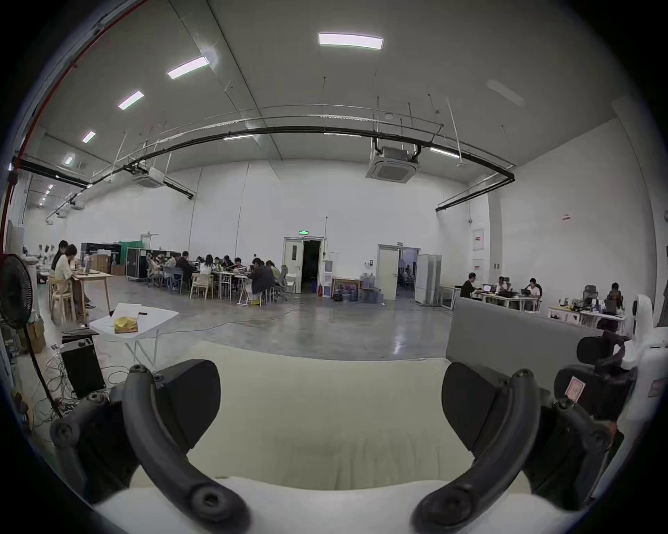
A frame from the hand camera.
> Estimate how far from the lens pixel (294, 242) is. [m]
Roughly 7.31 metres.
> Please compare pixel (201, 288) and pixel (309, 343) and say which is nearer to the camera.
Pixel (309, 343) is nearer the lens.
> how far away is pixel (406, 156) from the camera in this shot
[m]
It's roughly 3.48 metres from the lens.
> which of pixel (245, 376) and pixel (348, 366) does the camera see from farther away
Pixel (348, 366) is farther.
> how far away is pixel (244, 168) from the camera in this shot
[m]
7.12 metres from the camera.
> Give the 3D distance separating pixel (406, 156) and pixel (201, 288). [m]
It comes to 6.23 metres.
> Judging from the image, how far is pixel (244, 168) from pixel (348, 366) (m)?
Looks like 8.57 metres.
